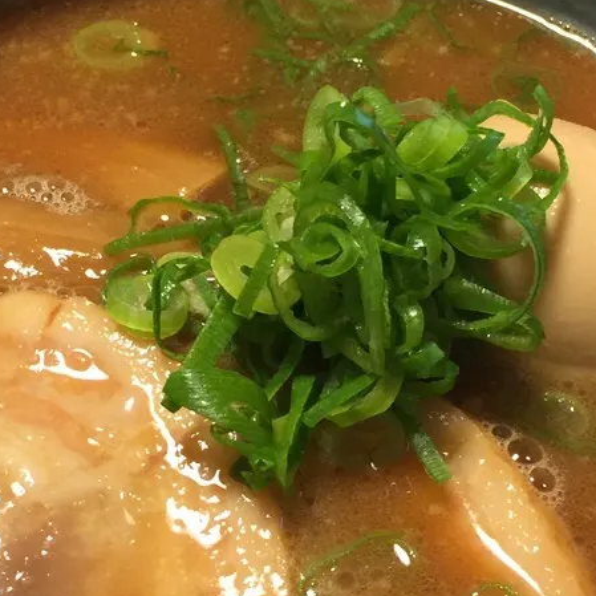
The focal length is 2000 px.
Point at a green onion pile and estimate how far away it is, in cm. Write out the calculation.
Position in the image: (343, 272)
Edge pixels: (167, 380), (562, 149)
Apparent span = √((562 - 167)² + (380 - 149)²) = 458 px
Real span ≈ 6.5 cm
Distance = focal length × real span / apparent span = 2000 × 6.5 / 458 = 28.4 cm
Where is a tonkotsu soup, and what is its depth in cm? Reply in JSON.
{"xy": [258, 437], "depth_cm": 27.7}
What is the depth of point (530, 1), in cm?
34.7
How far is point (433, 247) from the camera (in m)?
0.280
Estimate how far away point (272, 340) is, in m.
0.285
